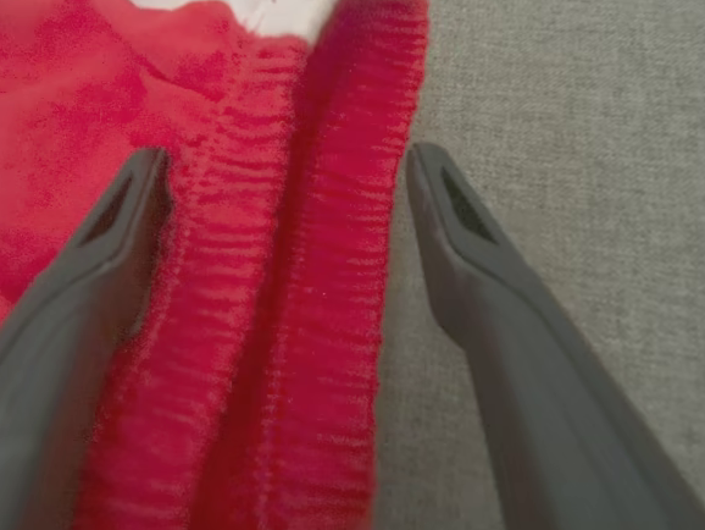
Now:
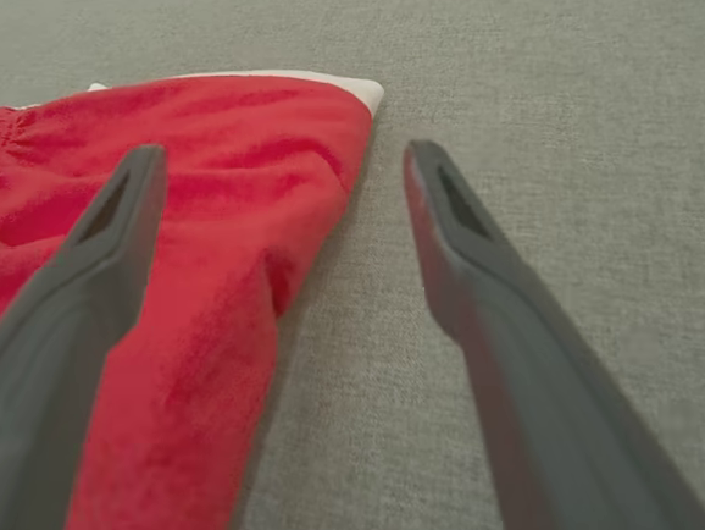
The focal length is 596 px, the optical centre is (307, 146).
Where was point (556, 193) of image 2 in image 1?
[444, 86]
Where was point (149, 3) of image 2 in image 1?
out of view
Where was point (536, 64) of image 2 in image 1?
out of view
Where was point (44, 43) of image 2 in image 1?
out of view
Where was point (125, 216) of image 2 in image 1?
on the gripper
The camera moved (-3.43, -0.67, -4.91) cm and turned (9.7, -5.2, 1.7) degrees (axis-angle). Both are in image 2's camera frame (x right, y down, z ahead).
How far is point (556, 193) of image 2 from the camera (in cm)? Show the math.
In image 1: (444, 86)
Lens distortion: small
Without the rotation = (444, 86) rotated by (-9.7, 5.2, -1.7) degrees = (501, 182)
Disparity in x = 501 - 556 = -55 px
Pixels from centre = 501 - 307 = 194 px
Depth = (focal length * move right - pixels from centre * move ahead) / disparity = (596 * (-3.43) - 194 * (-4.91)) / (-55) = (-2044.28 - (-952.54)) / (-55) = -1091.74 / (-55) = 19.8 cm
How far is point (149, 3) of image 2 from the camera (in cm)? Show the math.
In image 1: out of view, so can't triangulate
Depth ≈ 39.8 cm
